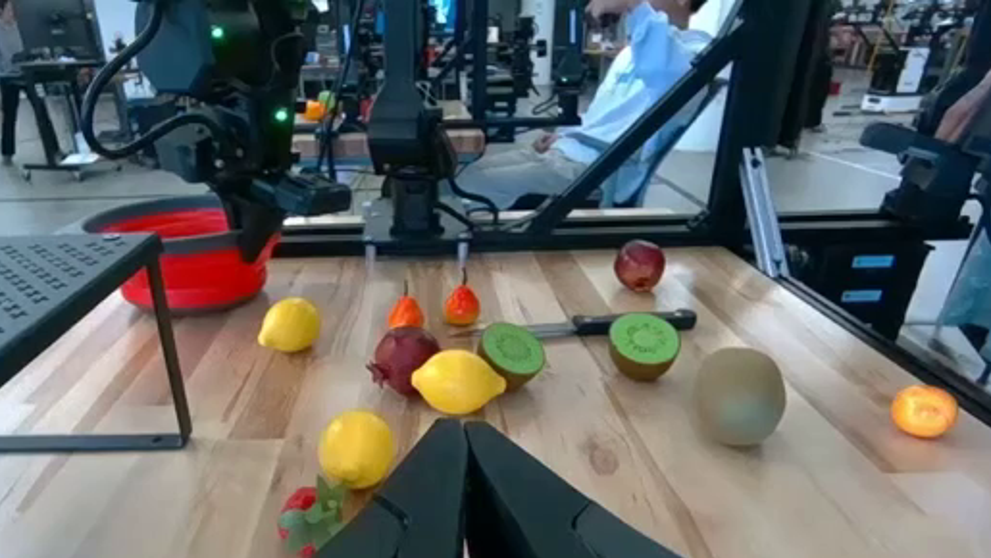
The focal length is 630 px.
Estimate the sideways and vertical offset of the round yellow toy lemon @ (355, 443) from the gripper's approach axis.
1.6 inches to the left; 4.3 inches down
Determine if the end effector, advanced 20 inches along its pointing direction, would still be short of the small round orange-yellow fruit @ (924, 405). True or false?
false
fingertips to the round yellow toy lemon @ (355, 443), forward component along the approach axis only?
approx. 8.3 inches
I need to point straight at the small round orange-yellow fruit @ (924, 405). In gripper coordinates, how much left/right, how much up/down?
12.0 inches to the right; 4.1 inches down
